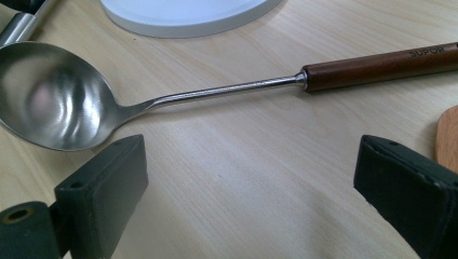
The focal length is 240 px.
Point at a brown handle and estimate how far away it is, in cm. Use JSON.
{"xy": [431, 59], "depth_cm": 14.9}
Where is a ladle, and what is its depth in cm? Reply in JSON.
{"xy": [61, 111], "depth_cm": 13.9}
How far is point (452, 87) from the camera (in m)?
0.152
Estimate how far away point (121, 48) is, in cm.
20.3
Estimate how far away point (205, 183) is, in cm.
13.4
